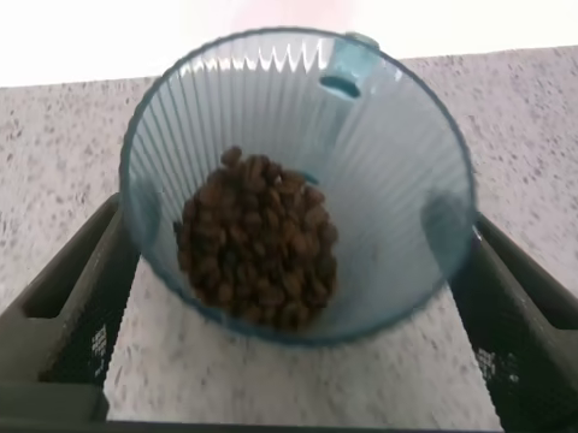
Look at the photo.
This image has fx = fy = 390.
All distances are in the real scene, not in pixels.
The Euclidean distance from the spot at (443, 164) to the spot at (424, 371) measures 4.5 in.
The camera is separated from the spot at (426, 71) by 10.1 in.
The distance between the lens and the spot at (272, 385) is 6.7 in.
